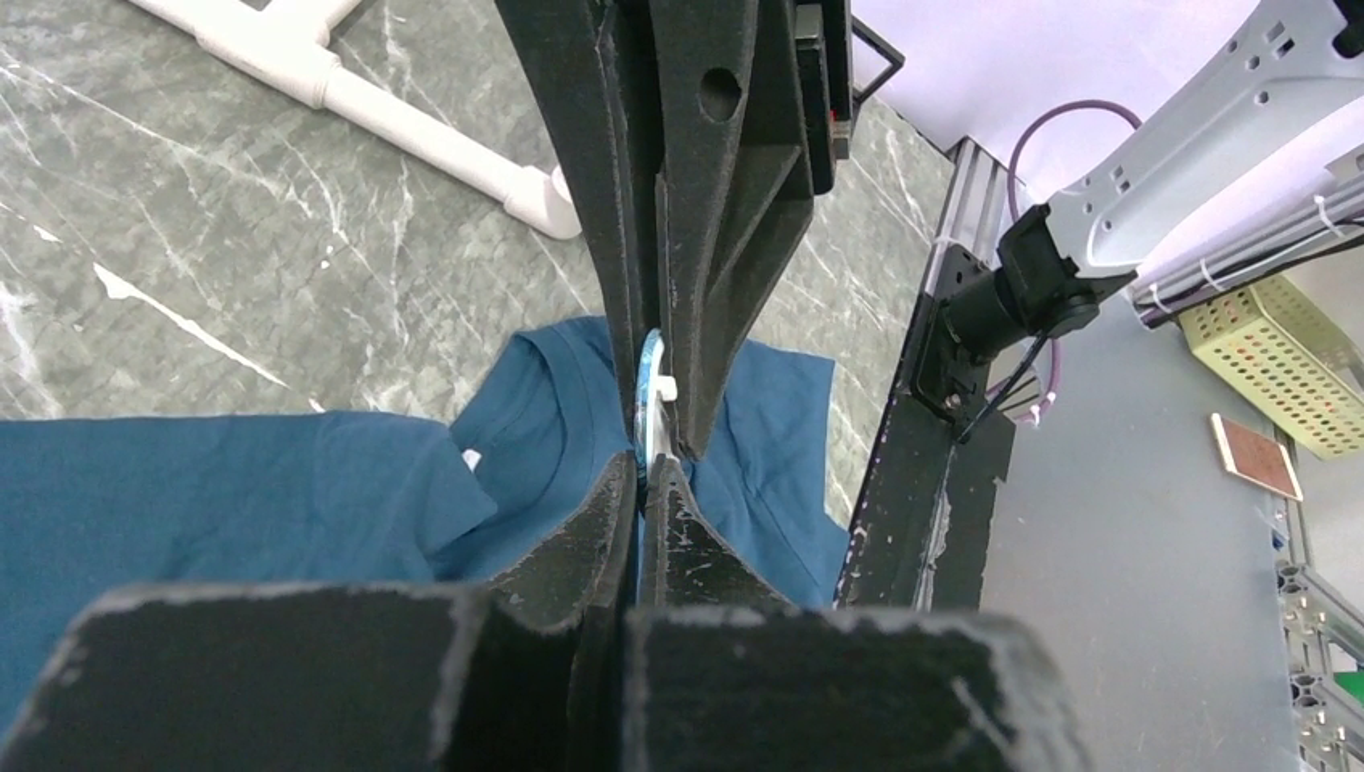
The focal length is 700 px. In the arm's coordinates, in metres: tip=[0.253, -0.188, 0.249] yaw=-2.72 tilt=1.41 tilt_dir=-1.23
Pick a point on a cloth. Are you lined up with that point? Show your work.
Cloth: pixel (333, 497)
Going straight down, the gripper lands at: (458, 635)
Gap right in the picture ≈ -0.068 m
Gap up in the picture ≈ 0.049 m
Picture right, in the arm's axes = (cos(yaw), sin(yaw)) = (cos(-2.72), sin(-2.72)) = (-0.912, -0.409)
Picture up, in the arm's axes = (-sin(yaw), cos(yaw)) = (0.409, -0.912)
Move = gap right × picture right + gap up × picture up = -0.068 × (-0.912, -0.409) + 0.049 × (0.409, -0.912) = (0.082, -0.017) m
Target = tip + move = (0.253, -0.188) + (0.082, -0.017) = (0.335, -0.205) m
Distance to move = √(0.082² + (-0.017)²) = 0.084 m
Lined up (within 0.02 m)? 0.084 ≥ 0.02, so no
